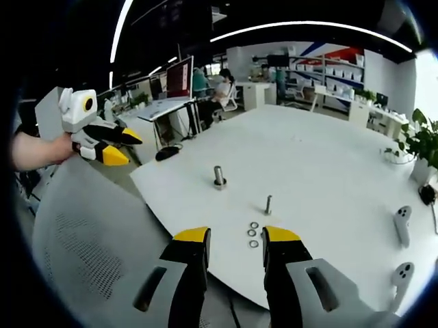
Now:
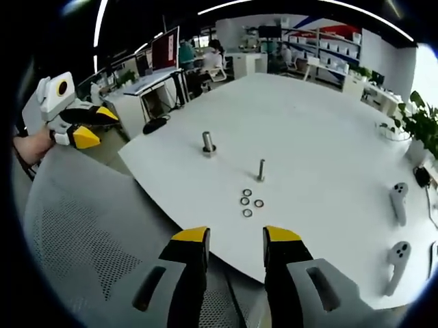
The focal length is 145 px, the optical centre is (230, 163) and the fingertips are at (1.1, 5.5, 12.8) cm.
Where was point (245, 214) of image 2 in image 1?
[252, 244]
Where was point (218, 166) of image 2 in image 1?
[228, 199]
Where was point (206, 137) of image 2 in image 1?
[217, 171]
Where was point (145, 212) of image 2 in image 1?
[155, 237]
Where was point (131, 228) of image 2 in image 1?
[140, 250]
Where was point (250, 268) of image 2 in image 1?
[252, 293]
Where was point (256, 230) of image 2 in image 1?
[260, 259]
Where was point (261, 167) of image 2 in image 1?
[268, 202]
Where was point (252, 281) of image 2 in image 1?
[253, 306]
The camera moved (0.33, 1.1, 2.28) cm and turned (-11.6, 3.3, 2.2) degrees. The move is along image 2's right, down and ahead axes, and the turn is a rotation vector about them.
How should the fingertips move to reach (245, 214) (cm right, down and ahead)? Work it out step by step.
In image 1: (252, 244)
Lens distortion: too large to triangulate
Depth by eye: about 25.4 cm
Right of the camera: about 2.8 cm
Down from the camera: about 9.2 cm
From the fingertips = (right, down, depth) - fingertips = (2.8, 9.2, 25.4) - (1.1, 5.5, 12.8) = (1.7, 3.7, 12.6) cm
Between the fingers? no
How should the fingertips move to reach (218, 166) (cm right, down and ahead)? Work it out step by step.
In image 1: (228, 199)
Lens distortion: small
Corrected for the turn = (228, 199) rotated by (11.6, -3.3, -2.2) degrees = (221, 169)
Shift in x = 221 - 218 = 3 px, too small to triangulate
Depth by eye: about 34.2 cm
Right of the camera = (x - centre x) * depth / focal length = (218 - 230) * 34.2 / 145 = -2.8 cm
Down from the camera = (y - centre y) * depth / focal length = (166 - 163) * 34.2 / 145 = 0.7 cm
From the fingertips = (right, down, depth) - fingertips = (-2.8, 0.7, 34.2) - (1.1, 5.5, 12.8) = (-3.9, -4.8, 21.4) cm
Between the fingers? no
